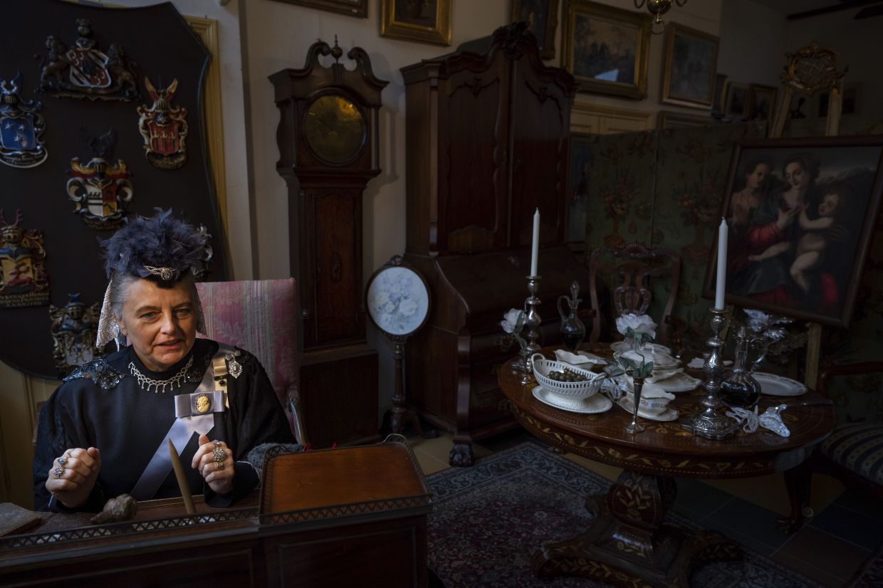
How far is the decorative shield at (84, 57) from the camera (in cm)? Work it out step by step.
Edges: (38, 89), (137, 89)
True size ≈ 44.0 cm
Apparent size = 137 - 38 = 99 px
Focal length ≈ 590 px
Distance = focal length * true size / apparent size = 590 * 44.0 / 99 = 262.2 cm
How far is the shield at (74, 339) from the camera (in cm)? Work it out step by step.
Edges: (72, 294), (78, 367)
True size ≈ 34.5 cm
Apparent size = sqrt((78 - 72)^2 + (367 - 294)^2) = 73 px
Distance = focal length * true size / apparent size = 590 * 34.5 / 73 = 278.8 cm
